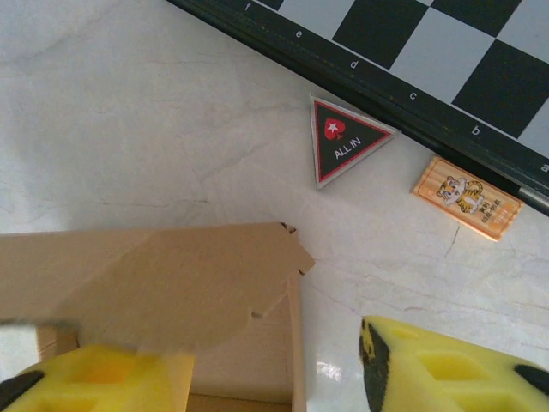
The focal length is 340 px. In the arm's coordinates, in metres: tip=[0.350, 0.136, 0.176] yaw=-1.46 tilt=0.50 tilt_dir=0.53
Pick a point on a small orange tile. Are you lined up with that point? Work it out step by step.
Small orange tile: at (467, 208)
Where the gripper would land: (322, 252)
Offset right in the image ≈ 0.092 m
Offset up in the image ≈ 0.033 m
Image right, in the arm's axes = (cos(yaw), sin(yaw)) = (cos(-1.46), sin(-1.46)) = (0.111, -0.994)
Image up, in the arm's axes = (-sin(yaw), cos(yaw)) = (0.994, 0.111)
Move = offset right × image right + offset up × image up = 0.092 × (0.111, -0.994) + 0.033 × (0.994, 0.111) = (0.043, -0.088) m
Target = tip + move = (0.350, 0.136) + (0.043, -0.088) = (0.393, 0.048) m
Length of the move = √(0.043² + (-0.088)²) = 0.098 m
Lined up (within 0.02 m)? 0.098 ≥ 0.02, so no
